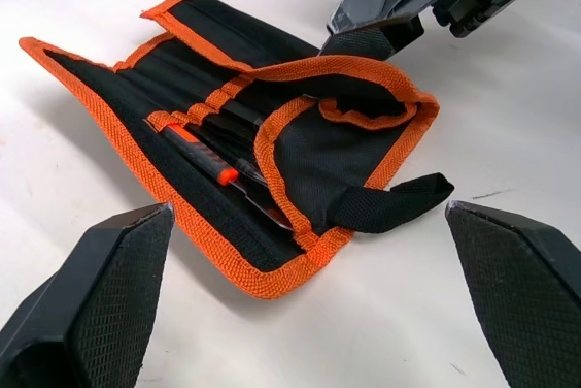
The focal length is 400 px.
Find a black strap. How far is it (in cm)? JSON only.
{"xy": [363, 209], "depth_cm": 17.2}
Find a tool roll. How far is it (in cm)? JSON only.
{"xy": [273, 142], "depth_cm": 19.2}
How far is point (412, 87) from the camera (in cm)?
19.0
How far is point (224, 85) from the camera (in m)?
0.215
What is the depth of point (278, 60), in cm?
22.6
